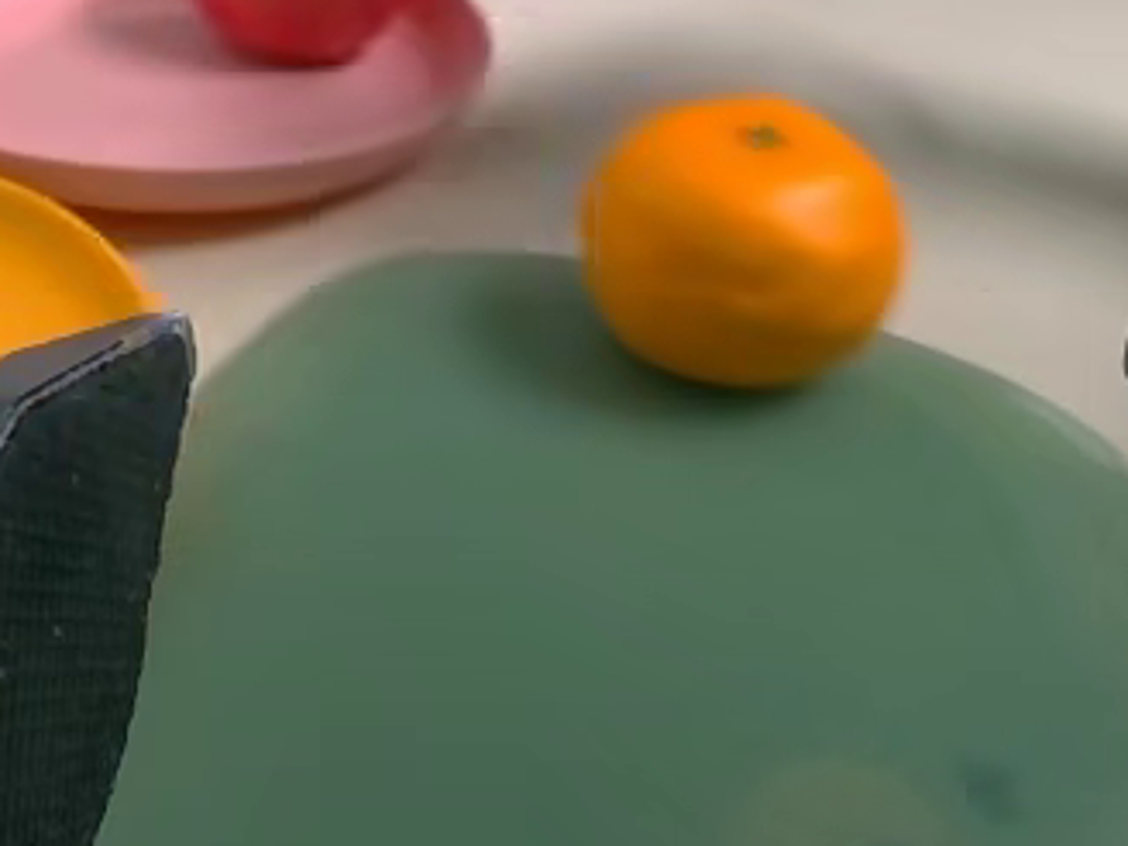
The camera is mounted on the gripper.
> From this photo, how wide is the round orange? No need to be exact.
3 inches
